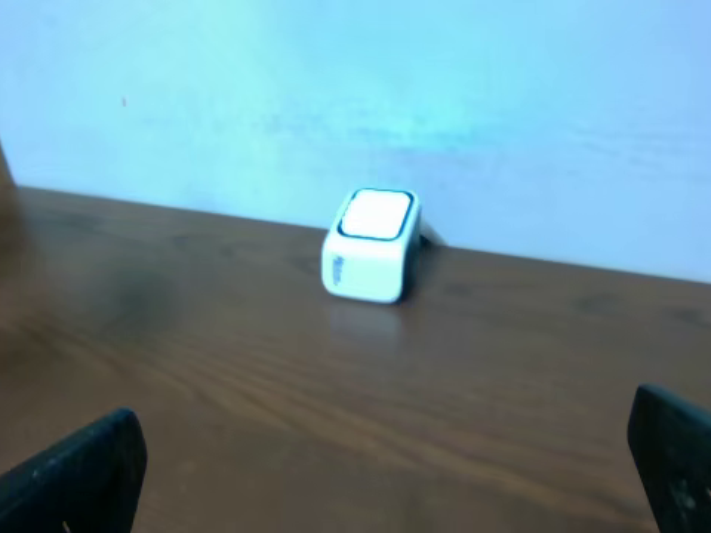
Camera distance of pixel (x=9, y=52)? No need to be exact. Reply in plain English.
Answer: The depth is 801 mm.
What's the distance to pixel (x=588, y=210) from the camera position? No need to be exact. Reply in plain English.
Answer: Its depth is about 527 mm.
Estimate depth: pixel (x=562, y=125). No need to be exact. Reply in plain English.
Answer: The camera is 500 mm from pixel (x=562, y=125).
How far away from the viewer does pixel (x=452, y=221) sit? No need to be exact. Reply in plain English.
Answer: That's 603 mm.
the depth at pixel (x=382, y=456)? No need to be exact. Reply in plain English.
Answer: 329 mm or so.
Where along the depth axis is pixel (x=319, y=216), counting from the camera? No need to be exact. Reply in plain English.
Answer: About 686 mm from the camera.
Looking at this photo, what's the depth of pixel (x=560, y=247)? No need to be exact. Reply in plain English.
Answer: It's roughly 559 mm from the lens.
